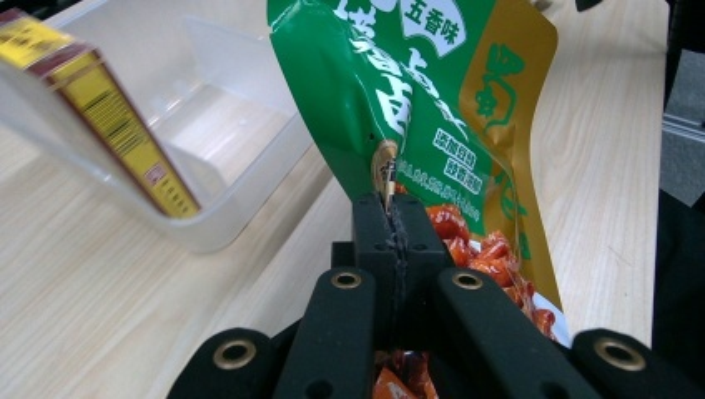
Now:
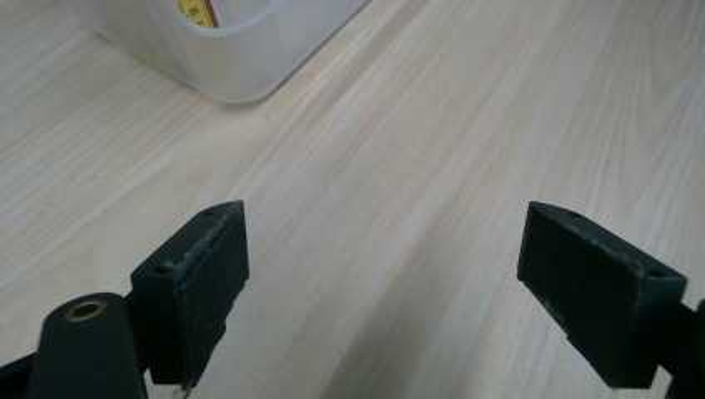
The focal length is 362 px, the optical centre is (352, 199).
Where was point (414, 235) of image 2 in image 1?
hidden
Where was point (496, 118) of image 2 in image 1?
hidden
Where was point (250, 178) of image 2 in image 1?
[221, 315]
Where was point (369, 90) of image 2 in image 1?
[315, 225]
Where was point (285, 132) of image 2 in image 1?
[248, 270]
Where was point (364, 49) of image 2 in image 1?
[311, 186]
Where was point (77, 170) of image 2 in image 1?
[82, 320]
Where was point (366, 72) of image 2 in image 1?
[312, 208]
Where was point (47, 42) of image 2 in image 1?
[56, 204]
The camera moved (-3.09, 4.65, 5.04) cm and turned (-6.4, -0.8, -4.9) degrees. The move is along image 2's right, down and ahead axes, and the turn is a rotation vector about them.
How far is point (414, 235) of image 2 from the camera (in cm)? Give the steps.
Same point in image 1: hidden, so can't triangulate
Depth by eye ≈ 15.5 cm
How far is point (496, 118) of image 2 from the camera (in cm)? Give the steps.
Same point in image 1: hidden, so can't triangulate
Depth by eye ≈ 18.7 cm
